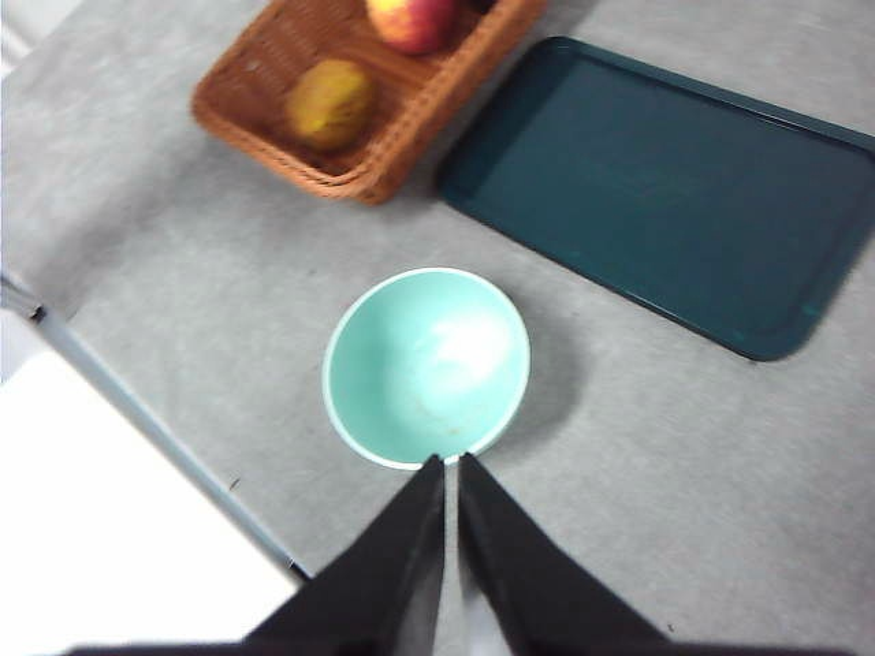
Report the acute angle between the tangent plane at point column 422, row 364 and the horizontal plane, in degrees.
21 degrees.

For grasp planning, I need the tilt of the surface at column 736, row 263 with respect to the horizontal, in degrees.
0 degrees.

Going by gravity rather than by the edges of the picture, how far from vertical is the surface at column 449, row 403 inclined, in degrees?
86 degrees.

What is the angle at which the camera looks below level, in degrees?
62 degrees.

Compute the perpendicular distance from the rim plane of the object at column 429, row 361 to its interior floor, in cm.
5 cm.

